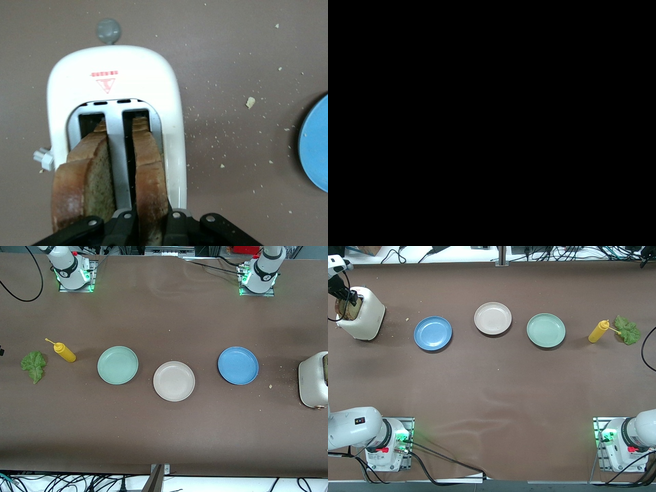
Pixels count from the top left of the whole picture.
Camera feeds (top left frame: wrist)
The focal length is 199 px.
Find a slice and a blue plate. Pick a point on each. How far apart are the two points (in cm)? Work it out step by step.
Slice: pixel (148, 164), depth ~ 13.1 cm
Blue plate: pixel (315, 149), depth ~ 35.3 cm
Offset in the image plane ~ 28.0 cm
Depth offset = 35.3 - 13.1 = 22.2 cm
Distance = sqrt(offset in the image plane**2 + depth offset**2) = sqrt(28.0**2 + 22.2**2) = 35.7 cm
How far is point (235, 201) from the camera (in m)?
0.373
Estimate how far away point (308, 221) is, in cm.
38.1
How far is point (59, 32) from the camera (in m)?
0.326
